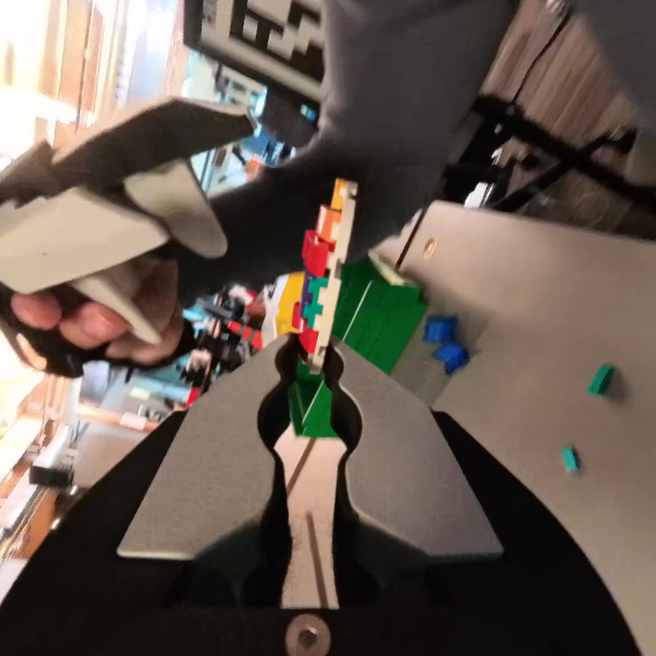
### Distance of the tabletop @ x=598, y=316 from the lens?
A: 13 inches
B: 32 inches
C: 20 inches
A: 13 inches

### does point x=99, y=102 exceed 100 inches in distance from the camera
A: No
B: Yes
B: Yes

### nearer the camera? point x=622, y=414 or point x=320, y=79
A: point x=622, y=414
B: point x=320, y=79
A: point x=622, y=414

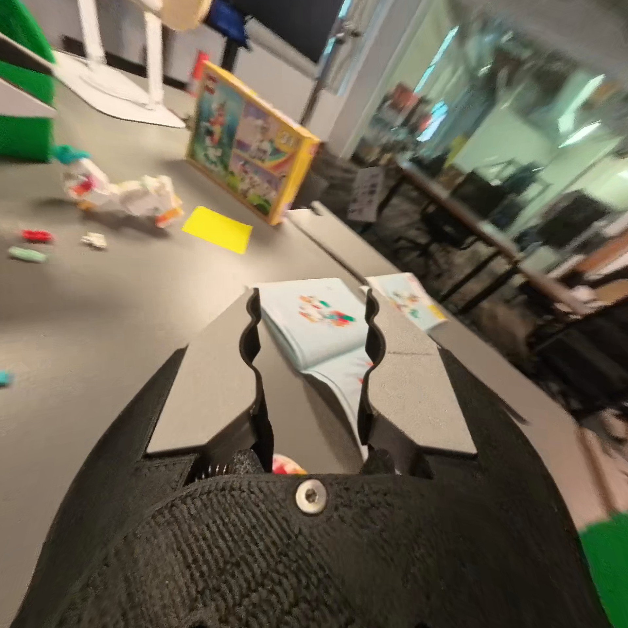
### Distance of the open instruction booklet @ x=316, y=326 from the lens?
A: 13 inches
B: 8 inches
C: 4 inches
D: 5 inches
A: 13 inches

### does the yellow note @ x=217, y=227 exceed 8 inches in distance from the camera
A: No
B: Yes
B: Yes

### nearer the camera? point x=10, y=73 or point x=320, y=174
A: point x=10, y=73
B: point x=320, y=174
A: point x=10, y=73

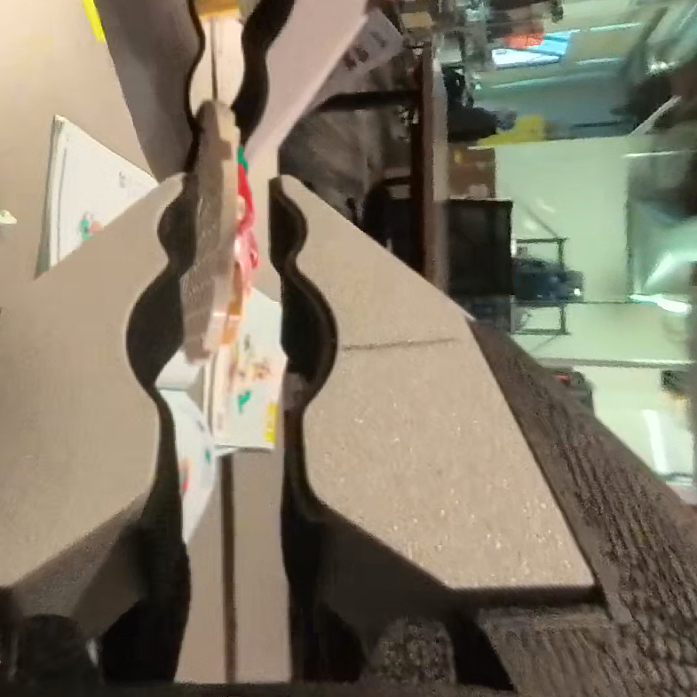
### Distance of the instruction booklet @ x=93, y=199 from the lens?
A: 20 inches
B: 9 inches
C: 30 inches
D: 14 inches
D: 14 inches

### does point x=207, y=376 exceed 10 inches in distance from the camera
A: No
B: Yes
B: Yes

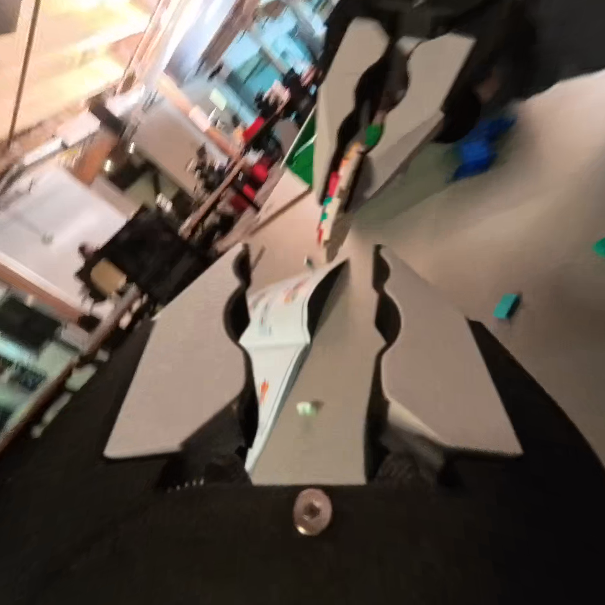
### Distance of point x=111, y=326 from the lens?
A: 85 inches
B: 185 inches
A: 85 inches

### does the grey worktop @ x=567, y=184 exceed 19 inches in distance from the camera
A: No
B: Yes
A: No

